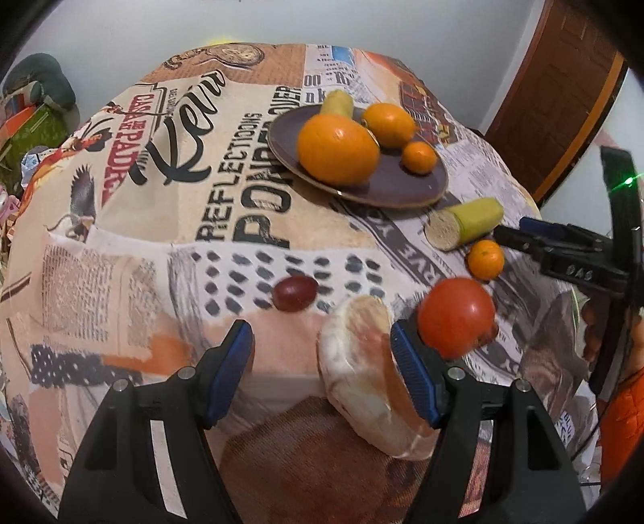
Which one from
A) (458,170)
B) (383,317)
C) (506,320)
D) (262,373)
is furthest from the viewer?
(458,170)

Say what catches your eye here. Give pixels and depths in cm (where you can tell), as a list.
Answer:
- dark red grape (294, 293): 14.1 cm
- red tomato (457, 317): 11.5 cm
- orange sleeve (621, 428)
- desk (121, 241): 14.3 cm
- brown plate (403, 190): 22.2 cm

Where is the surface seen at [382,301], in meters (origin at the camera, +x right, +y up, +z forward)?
(0.038, -0.027, 0.156)

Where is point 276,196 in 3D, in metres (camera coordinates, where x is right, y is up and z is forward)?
(-0.037, 0.051, 0.194)

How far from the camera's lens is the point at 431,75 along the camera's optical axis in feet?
3.991

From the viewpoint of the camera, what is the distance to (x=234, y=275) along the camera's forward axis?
151 mm

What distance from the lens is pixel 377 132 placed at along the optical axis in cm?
23.8

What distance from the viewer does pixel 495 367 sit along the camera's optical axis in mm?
134

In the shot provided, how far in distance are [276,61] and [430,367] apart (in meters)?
0.562

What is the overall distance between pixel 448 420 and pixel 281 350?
3.78 inches

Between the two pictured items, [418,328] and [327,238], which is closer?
[418,328]

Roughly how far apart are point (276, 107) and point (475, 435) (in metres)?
0.371

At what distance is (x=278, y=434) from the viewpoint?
0.313 ft

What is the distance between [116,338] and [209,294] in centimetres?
7.1

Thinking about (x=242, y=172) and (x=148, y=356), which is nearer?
(x=148, y=356)

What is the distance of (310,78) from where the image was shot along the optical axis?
373 mm

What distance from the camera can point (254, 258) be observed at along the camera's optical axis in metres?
0.160

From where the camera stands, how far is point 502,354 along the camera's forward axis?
143 millimetres
